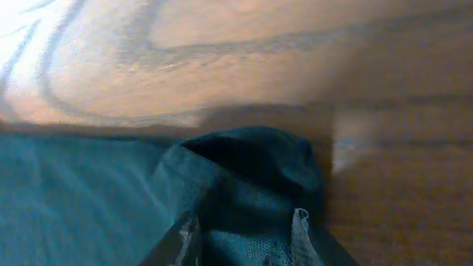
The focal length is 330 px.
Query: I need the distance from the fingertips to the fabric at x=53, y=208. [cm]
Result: 16.0
